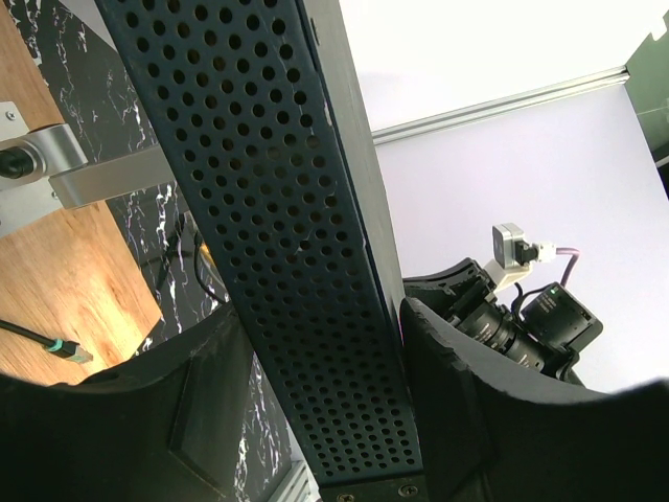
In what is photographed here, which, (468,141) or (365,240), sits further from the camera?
(468,141)

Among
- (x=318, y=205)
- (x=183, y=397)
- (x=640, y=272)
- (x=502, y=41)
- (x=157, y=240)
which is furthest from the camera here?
(x=640, y=272)

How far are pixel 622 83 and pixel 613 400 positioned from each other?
1.20 meters

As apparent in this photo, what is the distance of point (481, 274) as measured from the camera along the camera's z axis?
0.43m

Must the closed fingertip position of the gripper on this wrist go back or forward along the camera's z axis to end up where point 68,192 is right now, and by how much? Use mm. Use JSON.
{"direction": "forward", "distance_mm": 180}

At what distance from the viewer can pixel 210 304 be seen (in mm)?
688

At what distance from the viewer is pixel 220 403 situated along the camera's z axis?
0.318 feet

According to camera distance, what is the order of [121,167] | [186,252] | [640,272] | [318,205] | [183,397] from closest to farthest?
[183,397]
[318,205]
[121,167]
[186,252]
[640,272]

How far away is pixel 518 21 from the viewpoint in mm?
715

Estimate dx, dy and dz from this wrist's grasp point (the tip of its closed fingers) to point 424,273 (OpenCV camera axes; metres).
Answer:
(0.217, 0.026, 0.837)

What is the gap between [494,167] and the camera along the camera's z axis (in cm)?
98.9

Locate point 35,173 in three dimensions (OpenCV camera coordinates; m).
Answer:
(-0.236, -0.064, 0.316)

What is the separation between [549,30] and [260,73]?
0.88 meters

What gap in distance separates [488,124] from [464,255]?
330 mm

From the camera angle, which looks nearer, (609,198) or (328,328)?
(328,328)

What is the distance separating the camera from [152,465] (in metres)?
0.07

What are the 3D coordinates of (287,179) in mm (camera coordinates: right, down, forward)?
(-12, -18, 98)

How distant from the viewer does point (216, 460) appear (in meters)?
0.10

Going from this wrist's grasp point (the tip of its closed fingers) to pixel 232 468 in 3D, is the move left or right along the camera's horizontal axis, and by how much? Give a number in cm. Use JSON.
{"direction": "left", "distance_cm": 2.7}

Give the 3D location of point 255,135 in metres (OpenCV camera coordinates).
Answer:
(-0.019, -0.028, 0.094)

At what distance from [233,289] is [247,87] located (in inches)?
2.10

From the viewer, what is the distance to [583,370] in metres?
0.92

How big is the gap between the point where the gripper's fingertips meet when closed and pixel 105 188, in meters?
0.27

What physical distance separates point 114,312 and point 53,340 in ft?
0.31

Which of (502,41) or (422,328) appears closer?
(422,328)

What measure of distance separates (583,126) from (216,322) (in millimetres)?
1112

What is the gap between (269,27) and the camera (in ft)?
0.27
